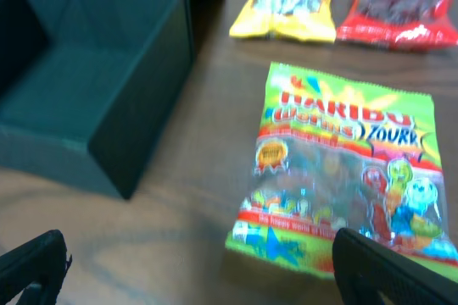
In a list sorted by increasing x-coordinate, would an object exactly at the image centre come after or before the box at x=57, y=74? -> After.
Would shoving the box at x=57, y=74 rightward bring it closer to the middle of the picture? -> Yes.
